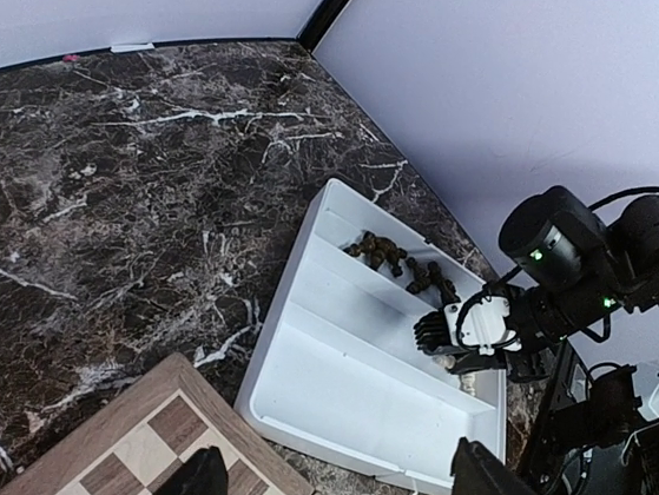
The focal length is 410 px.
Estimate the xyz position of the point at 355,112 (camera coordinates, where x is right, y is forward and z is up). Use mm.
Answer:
(41, 624, 216)

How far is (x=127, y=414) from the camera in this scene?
222 millimetres

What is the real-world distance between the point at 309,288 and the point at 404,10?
517mm

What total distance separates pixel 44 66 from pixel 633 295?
60.7cm

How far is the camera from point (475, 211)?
66.6 cm

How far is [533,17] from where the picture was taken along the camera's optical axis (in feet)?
1.598

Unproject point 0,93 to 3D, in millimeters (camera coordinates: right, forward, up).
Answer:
(-334, 296, 158)

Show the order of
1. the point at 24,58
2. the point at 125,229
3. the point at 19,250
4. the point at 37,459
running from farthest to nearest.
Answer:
the point at 24,58 → the point at 125,229 → the point at 19,250 → the point at 37,459

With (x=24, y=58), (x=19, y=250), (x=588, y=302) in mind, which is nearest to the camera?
(x=19, y=250)

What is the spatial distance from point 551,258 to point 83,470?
0.350 meters

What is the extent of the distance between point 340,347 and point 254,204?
167 mm

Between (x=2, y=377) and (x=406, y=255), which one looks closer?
(x=2, y=377)

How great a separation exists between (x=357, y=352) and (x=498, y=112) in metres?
0.451

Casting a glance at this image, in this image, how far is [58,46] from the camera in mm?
371

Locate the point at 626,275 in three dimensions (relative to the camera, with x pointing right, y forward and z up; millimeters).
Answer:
(225, 249, -20)

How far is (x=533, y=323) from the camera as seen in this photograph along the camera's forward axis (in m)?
0.325

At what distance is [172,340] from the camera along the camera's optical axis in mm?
290

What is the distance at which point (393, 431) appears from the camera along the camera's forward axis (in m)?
0.347

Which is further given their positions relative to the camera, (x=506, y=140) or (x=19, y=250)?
(x=506, y=140)

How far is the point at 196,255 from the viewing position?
341 millimetres

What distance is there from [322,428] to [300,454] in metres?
0.030

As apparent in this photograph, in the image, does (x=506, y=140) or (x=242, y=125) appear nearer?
(x=242, y=125)

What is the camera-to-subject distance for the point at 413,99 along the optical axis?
65.9 centimetres
